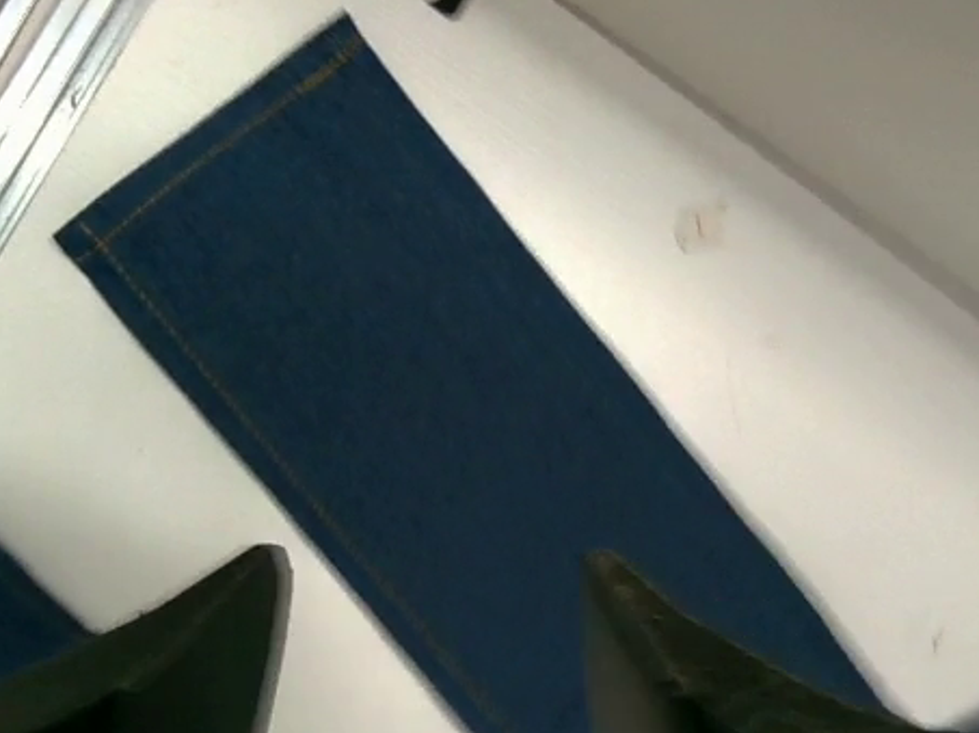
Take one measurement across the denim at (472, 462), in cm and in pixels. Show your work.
Real size ≈ 16.7 cm
Endpoints: (338, 569), (611, 353)
Size in pixels = sqrt((611 - 338)^2 + (569 - 353)^2) = 348 px
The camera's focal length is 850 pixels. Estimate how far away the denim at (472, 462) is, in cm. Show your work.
Depth = focal length * real size / size in pixels = 850 * 16.7 / 348 = 40.8 cm
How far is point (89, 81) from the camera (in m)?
0.358
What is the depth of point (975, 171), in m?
0.361
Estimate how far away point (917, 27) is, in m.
0.306
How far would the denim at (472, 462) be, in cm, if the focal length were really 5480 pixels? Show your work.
Depth = focal length * real size / size in pixels = 5480 * 16.7 / 348 = 263.0 cm
